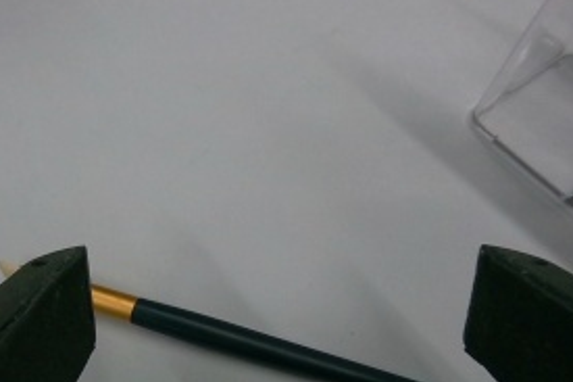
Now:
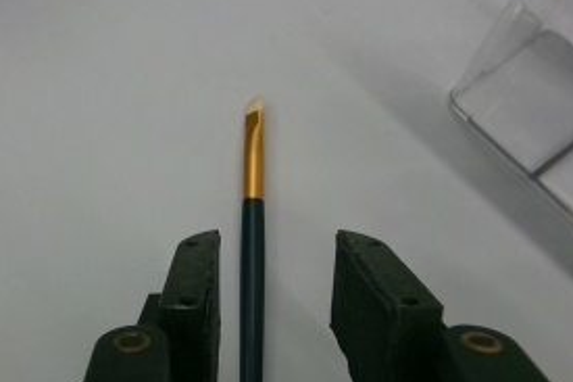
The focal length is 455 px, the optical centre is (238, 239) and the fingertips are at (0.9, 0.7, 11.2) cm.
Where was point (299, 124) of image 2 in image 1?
[305, 141]
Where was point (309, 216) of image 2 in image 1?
[314, 238]
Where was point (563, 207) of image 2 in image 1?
out of view
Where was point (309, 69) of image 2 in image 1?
[318, 86]
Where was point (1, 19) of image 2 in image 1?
out of view
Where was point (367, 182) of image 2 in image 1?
[382, 202]
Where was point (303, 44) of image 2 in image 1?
[311, 61]
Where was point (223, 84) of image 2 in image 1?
[224, 99]
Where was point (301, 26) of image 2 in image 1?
[309, 42]
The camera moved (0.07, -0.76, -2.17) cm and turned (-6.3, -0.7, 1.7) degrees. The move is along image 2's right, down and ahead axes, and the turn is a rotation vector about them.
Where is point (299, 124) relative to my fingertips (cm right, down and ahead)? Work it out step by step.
Match in image 1: (305, 141)
Lens distortion: small
Without the rotation = (305, 141) rotated by (6.3, 0.7, -1.7) degrees = (309, 85)
Parallax in y = 85 - 124 = -39 px
Pixels from centre = 85 - 239 = -154 px
Depth = (focal length * move down - pixels from centre * move ahead) / parallax = (455 * (-0.76) - (-154) * (-2.17)) / (-39) = (-345.8 - 334.18) / (-39) = -679.98 / (-39) = 17.4 cm
Right of the camera = (x - centre x) * depth / focal length = (299 - 238) * 17.4 / 455 = 2.3 cm
Down from the camera = (y - centre y) * depth / focal length = (124 - 239) * 17.4 / 455 = -4.4 cm
From the fingertips = (right, down, depth) - fingertips = (2.3, -4.4, 17.4) - (0.9, 0.7, 11.2) = (1.4, -5.1, 6.2) cm
If I closed now, would that point be between the fingertips? no
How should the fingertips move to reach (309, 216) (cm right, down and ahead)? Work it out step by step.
Match in image 1: (314, 238)
Lens distortion: small
Without the rotation = (314, 238) rotated by (6.3, 0.7, -1.7) degrees = (319, 185)
Parallax in y = 185 - 216 = -31 px
Pixels from centre = 185 - 239 = -54 px
Depth = (focal length * move down - pixels from centre * move ahead) / parallax = (455 * (-0.76) - (-54) * (-2.17)) / (-31) = (-345.8 - 117.18) / (-31) = -462.98 / (-31) = 14.9 cm
Right of the camera = (x - centre x) * depth / focal length = (309 - 238) * 14.9 / 455 = 2.3 cm
Down from the camera = (y - centre y) * depth / focal length = (216 - 239) * 14.9 / 455 = -0.8 cm
From the fingertips = (right, down, depth) - fingertips = (2.3, -0.8, 14.9) - (0.9, 0.7, 11.2) = (1.4, -1.5, 3.7) cm
If I closed now, would that point be between the fingertips? no
